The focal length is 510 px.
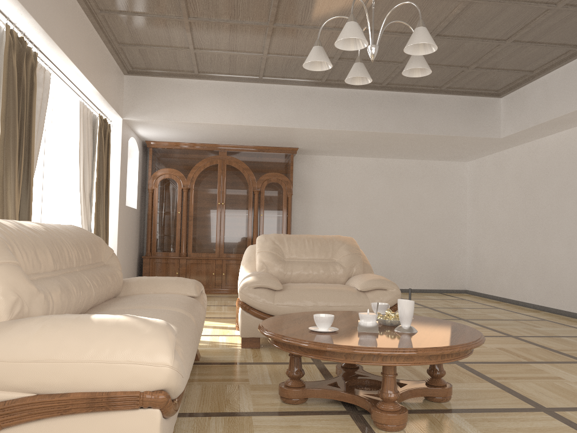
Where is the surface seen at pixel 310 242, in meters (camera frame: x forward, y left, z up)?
(4.67, -0.20, -0.24)

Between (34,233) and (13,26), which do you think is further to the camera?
(13,26)

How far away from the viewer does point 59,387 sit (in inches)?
60.6

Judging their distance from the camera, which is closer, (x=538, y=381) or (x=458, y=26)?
(x=538, y=381)

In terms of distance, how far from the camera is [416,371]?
10.9 ft

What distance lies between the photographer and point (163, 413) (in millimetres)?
1645

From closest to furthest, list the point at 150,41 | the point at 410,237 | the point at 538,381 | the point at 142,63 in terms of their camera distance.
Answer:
1. the point at 538,381
2. the point at 150,41
3. the point at 142,63
4. the point at 410,237

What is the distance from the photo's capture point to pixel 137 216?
760cm

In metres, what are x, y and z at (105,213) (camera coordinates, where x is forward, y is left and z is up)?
(6.00, 2.16, 0.04)

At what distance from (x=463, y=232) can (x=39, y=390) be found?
27.2 ft

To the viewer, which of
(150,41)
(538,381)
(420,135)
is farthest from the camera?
(420,135)

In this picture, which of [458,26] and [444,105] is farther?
[444,105]

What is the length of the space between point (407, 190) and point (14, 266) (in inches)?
302

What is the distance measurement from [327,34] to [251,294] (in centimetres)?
277

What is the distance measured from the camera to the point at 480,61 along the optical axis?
565 centimetres

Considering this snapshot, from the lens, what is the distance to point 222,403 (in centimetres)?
258

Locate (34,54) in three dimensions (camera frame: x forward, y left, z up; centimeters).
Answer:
(378, 189, 120)

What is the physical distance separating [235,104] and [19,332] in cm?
526

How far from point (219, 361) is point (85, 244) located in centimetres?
123

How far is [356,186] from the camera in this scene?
871 cm

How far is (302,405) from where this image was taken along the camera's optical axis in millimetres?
2583

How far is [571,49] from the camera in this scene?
5.24 metres

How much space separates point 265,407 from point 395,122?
4.99m
